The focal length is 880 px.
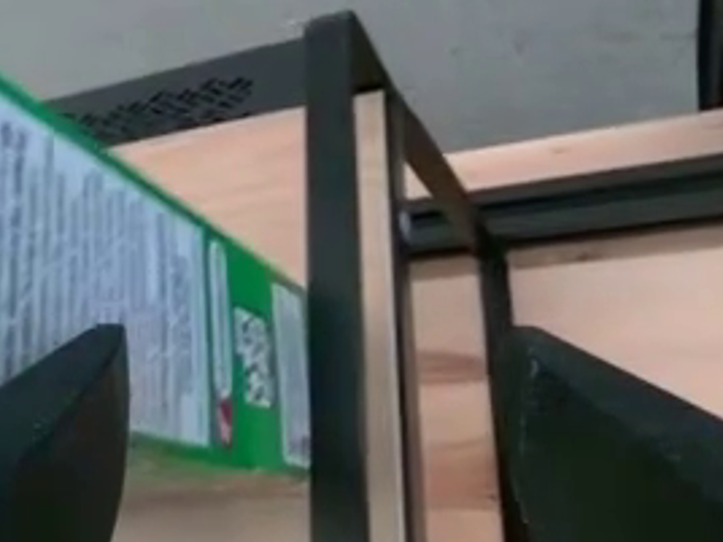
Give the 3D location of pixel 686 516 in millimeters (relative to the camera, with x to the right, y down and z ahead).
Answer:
(25, 19, 74)

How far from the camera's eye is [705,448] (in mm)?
78

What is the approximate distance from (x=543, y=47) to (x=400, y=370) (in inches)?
48.51

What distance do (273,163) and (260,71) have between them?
22.15 inches

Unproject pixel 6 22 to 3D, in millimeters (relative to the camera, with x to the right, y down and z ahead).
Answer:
(-750, -524, 1737)

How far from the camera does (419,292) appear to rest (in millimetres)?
343

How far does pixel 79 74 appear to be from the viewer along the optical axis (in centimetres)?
162.2

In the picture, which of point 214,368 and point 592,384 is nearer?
point 592,384

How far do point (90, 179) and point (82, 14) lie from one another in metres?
1.71

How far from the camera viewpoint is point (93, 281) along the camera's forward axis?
0.12 metres

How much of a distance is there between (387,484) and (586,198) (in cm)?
19.6

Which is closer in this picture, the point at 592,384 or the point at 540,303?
the point at 592,384

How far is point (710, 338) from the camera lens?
32.0 cm

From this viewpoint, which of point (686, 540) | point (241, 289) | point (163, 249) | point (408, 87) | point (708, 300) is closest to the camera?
point (686, 540)

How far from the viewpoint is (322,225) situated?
0.18m

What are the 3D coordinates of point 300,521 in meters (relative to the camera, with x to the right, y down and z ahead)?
(-0.014, 0.054, 0.192)

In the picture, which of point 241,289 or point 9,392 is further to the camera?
point 241,289

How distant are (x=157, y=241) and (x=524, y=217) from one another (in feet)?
0.73

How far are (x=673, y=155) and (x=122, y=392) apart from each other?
278mm

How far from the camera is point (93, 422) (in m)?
0.08

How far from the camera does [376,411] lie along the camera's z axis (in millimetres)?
168

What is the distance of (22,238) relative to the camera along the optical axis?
10.6 centimetres

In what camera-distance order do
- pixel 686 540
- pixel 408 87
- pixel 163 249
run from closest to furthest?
pixel 686 540
pixel 163 249
pixel 408 87
